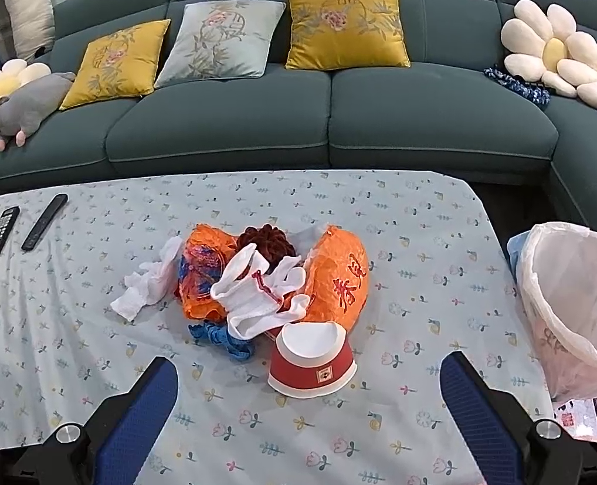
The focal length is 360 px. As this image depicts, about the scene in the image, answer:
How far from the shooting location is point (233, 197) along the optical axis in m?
0.588

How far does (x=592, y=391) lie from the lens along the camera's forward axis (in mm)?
327

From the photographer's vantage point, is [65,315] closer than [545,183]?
Yes

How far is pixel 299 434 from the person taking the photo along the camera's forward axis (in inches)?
12.20

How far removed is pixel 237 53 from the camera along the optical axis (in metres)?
1.090

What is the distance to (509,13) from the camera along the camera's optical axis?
109.5 cm

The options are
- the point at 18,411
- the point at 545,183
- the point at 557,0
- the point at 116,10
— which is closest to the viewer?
the point at 18,411

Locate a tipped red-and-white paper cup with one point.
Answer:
(312, 360)

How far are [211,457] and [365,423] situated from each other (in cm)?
15.3

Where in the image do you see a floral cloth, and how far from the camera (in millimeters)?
[71,344], 392 millimeters

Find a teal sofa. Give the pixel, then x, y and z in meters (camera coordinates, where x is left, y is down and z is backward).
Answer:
(329,121), at (-0.082, -0.327, -0.938)

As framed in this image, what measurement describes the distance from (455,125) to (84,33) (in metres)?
1.680

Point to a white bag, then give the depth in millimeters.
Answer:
(590, 312), 459 millimeters

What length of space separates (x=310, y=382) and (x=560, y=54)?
1.560 meters

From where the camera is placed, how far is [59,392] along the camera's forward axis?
0.343 m

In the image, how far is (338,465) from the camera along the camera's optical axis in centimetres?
28.4

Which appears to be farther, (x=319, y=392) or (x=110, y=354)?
(x=110, y=354)

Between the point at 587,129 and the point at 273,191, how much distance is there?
38.40 inches

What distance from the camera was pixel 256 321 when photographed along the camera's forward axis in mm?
350

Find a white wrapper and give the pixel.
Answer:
(151, 283)

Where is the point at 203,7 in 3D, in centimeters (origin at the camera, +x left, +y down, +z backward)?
(37.1, -91.4, -115.6)

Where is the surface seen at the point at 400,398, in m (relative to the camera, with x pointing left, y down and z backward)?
(-0.102, 0.156, -0.328)
